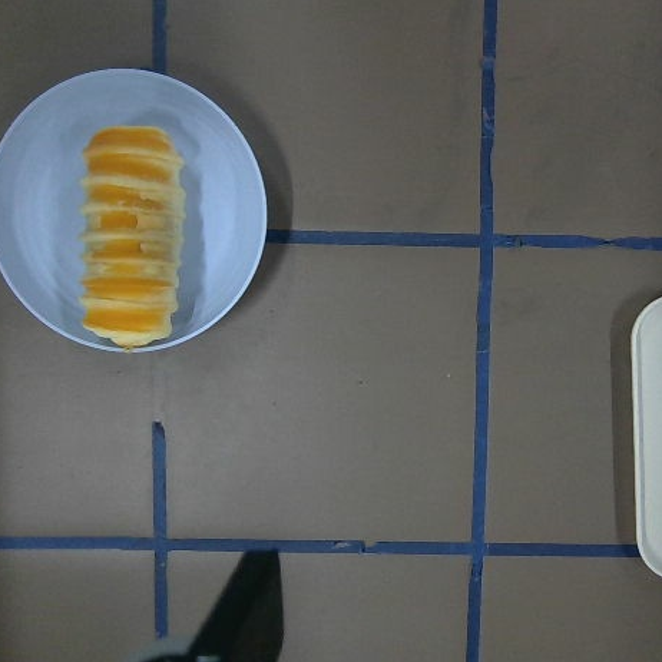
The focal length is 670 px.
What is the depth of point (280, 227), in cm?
49.8
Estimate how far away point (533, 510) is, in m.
0.514
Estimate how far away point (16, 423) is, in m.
0.504
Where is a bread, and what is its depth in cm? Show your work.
Position in the image: (132, 234)
Edges: (131, 349), (135, 126)
Size in pixels = √((135 − 131)² + (349 − 126)²) = 223 px
Physical size ≈ 15.3 cm
Distance = focal length × physical size / size in pixels = 670 × 15.3 / 223 = 46.0 cm
